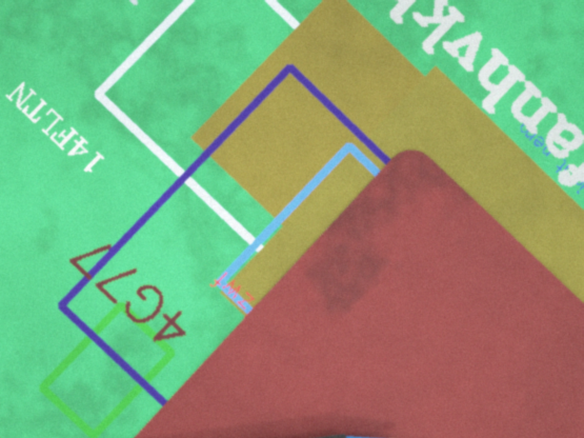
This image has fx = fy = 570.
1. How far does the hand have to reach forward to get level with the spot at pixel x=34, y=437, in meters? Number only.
0.099
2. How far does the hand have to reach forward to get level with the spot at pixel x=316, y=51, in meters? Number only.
0.109
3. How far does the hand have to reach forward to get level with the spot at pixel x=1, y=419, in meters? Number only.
0.099
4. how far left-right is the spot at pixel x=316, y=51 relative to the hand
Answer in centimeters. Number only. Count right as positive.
+2.6
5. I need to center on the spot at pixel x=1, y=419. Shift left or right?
left
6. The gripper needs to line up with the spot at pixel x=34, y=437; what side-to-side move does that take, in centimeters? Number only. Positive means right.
-7.5
